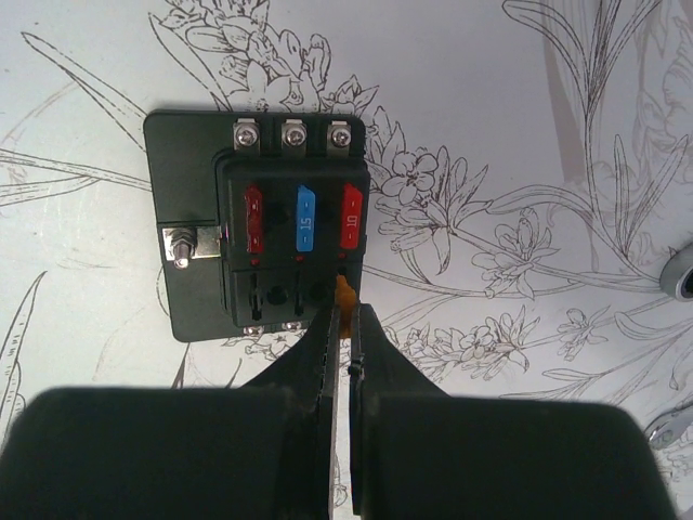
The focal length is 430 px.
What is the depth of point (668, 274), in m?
0.235
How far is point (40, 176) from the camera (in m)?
0.128
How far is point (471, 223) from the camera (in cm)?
18.4
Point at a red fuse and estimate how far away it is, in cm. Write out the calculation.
Position in the image: (352, 203)
Edge pixels: (349, 249), (353, 186)
Size in the image = √((353 − 349)² + (249 − 186)²) = 63 px
True size ≈ 2.1 cm
Distance = focal length × true size / size in the image = 430 × 2.1 / 63 = 14.3 cm
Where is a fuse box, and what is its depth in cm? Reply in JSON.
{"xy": [261, 194], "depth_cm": 12.7}
